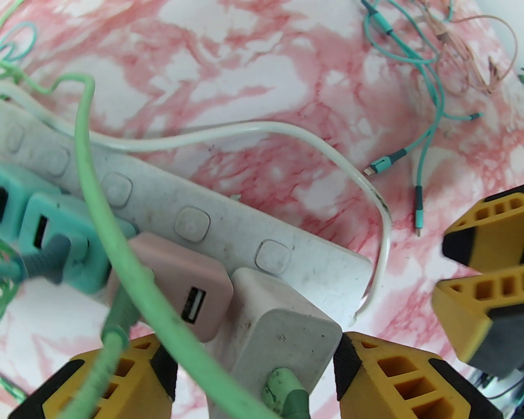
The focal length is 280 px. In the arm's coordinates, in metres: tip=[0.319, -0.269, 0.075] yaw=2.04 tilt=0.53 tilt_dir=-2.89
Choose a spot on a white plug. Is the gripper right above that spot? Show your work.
White plug: at (282, 323)
Spot straight below the gripper: (239, 337)
Error right in the picture ≈ 0.010 m
Error up in the picture ≈ 0.012 m
Picture right, in the arm's axes = (cos(yaw), sin(yaw)) = (cos(2.04), sin(2.04)) = (-0.452, 0.892)
Picture up, in the arm's axes = (-sin(yaw), cos(yaw)) = (-0.892, -0.452)
Move = error right · picture right + error up · picture up = 0.010 · (-0.452, 0.892) + 0.012 · (-0.892, -0.452) = (-0.015, 0.003) m
New position = tip + move = (0.319, -0.269) + (-0.015, 0.003) = (0.304, -0.266) m
Distance to move = √((-0.015)² + 0.003²) = 0.015 m
Lined up (within 0.02 m)? 0.015 < 0.02, so yes
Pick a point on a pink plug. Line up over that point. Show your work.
Pink plug: at (180, 270)
Spot straight below the gripper: (239, 337)
Error right in the picture ≈ -0.019 m
Error up in the picture ≈ 0.026 m
Picture right, in the arm's axes = (cos(yaw), sin(yaw)) = (cos(2.04), sin(2.04)) = (-0.452, 0.892)
Picture up, in the arm's axes = (-sin(yaw), cos(yaw)) = (-0.892, -0.452)
Move = error right · picture right + error up · picture up = -0.019 · (-0.452, 0.892) + 0.026 · (-0.892, -0.452) = (-0.015, -0.029) m
New position = tip + move = (0.319, -0.269) + (-0.015, -0.029) = (0.304, -0.298) m
Distance to move = √((-0.015)² + (-0.029)²) = 0.033 m
Lined up before the move (within 0.02 m)? 0.033 ≥ 0.02, so no
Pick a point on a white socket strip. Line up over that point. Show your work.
White socket strip: at (229, 213)
Spot straight below the gripper: (239, 337)
Error right in the picture ≈ 0.000 m
Error up in the picture ≈ 0.046 m
Picture right, in the arm's axes = (cos(yaw), sin(yaw)) = (cos(2.04), sin(2.04)) = (-0.452, 0.892)
Picture up, in the arm's axes = (-sin(yaw), cos(yaw)) = (-0.892, -0.452)
Move = error right · picture right + error up · picture up = 0.000 · (-0.452, 0.892) + 0.046 · (-0.892, -0.452) = (-0.041, -0.021) m
New position = tip + move = (0.319, -0.269) + (-0.041, -0.021) = (0.278, -0.290) m
Distance to move = √((-0.041)² + (-0.021)²) = 0.046 m
Lined up before the move (within 0.02 m)? 0.046 ≥ 0.02, so no
